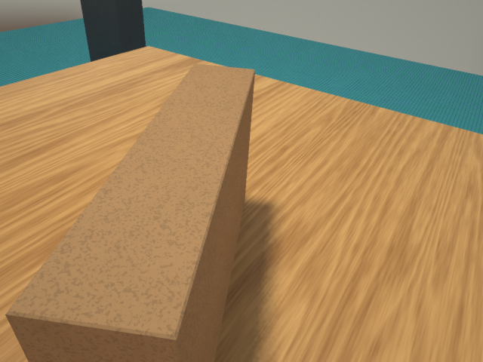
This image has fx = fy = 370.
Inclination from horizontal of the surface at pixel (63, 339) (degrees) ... 90
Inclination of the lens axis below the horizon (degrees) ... 35
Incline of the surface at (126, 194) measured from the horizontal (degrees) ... 0
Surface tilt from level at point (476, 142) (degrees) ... 0
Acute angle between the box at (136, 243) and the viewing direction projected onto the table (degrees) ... 5
